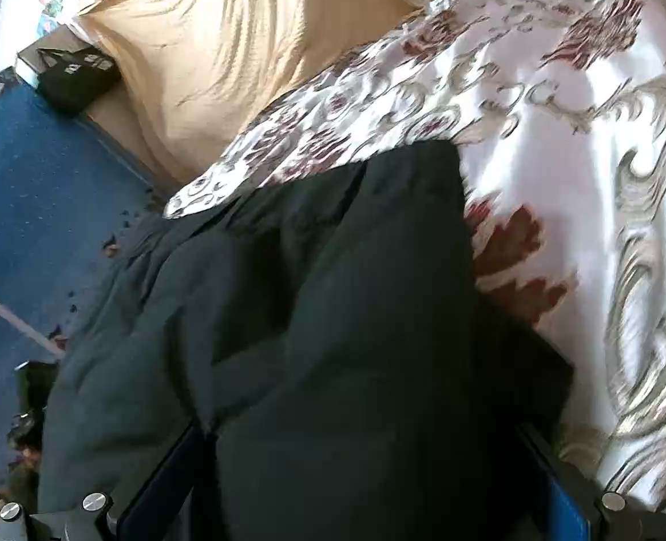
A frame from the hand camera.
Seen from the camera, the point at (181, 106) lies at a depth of one hundred fourteen centimetres.
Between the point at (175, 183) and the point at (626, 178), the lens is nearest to the point at (626, 178).
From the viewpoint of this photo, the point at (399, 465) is seven centimetres away.
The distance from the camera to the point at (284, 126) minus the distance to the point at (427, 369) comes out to fifty-six centimetres.
